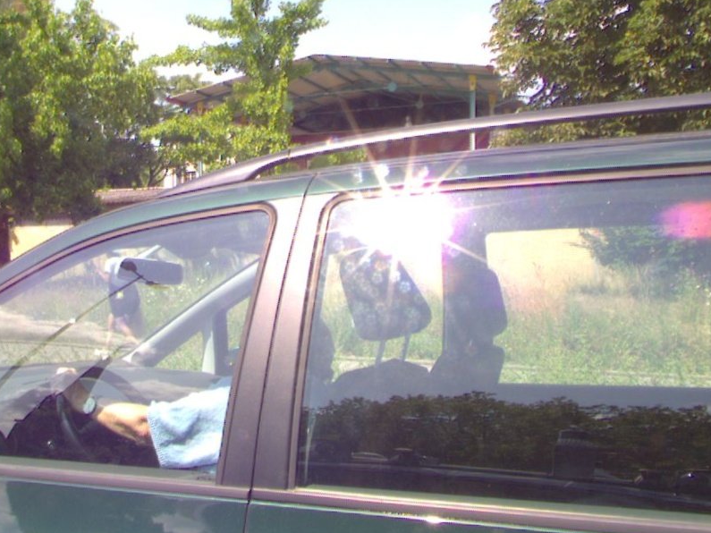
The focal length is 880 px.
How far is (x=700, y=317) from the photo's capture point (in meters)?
1.48

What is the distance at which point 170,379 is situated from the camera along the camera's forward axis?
3360 mm

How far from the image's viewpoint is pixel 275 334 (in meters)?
2.20

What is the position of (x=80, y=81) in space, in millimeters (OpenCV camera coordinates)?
(-5577, -3641, 17211)

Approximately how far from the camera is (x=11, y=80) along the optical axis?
60.8 ft

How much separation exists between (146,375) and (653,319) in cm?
222

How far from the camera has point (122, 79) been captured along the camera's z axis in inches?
672

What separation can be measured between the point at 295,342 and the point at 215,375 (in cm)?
108

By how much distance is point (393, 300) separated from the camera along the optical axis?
169cm

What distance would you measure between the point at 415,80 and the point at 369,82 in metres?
3.79

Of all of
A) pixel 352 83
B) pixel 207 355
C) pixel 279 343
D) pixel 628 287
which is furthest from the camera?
pixel 352 83

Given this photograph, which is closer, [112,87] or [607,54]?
[607,54]

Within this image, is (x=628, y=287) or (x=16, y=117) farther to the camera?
(x=16, y=117)

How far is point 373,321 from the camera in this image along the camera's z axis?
1.75m

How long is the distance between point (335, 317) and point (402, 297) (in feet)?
0.46

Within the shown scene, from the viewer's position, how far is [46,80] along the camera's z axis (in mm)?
16449

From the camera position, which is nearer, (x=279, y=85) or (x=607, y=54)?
(x=607, y=54)

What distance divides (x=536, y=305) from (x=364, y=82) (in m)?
49.6

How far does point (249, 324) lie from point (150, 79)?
1607 centimetres

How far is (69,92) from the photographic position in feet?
56.1

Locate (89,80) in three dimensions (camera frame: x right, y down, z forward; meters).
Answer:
(-5.07, -3.44, 16.25)

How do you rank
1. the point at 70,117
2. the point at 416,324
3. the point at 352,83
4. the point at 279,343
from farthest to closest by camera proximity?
the point at 352,83
the point at 70,117
the point at 279,343
the point at 416,324

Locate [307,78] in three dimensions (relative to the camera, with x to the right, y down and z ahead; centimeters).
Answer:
(-95, -338, 1660)
